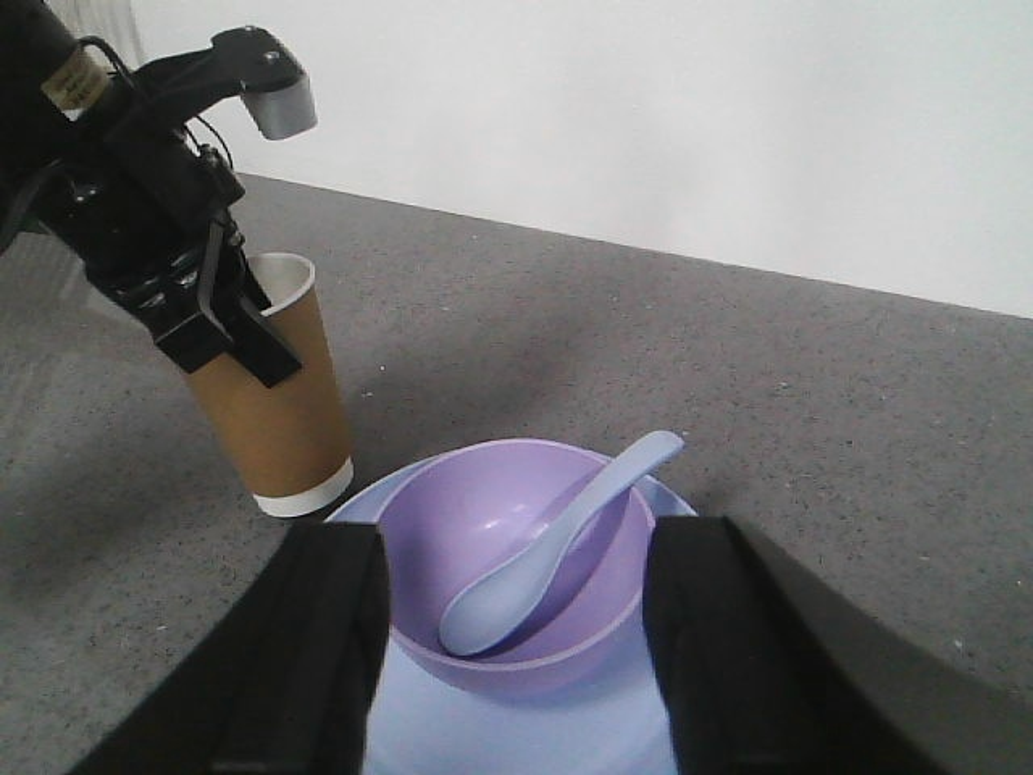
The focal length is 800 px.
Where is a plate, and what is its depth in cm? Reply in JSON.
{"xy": [601, 725], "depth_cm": 34.8}
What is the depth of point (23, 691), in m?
0.40
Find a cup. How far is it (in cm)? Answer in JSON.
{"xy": [284, 435], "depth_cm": 41.0}
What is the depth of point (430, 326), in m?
0.64
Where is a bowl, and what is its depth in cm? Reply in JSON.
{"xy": [475, 504], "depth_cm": 42.4}
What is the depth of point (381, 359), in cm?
60.8
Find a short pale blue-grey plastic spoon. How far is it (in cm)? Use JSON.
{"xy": [501, 598], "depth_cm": 38.6}
